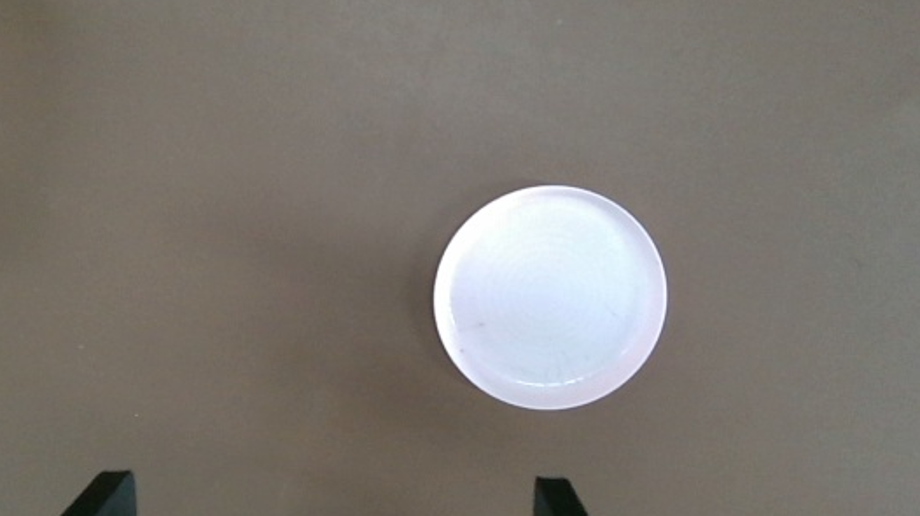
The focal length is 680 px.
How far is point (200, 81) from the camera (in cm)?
55.7
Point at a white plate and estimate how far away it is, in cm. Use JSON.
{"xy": [550, 278], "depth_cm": 55.3}
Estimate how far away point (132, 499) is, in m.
0.161
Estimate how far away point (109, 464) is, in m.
0.616
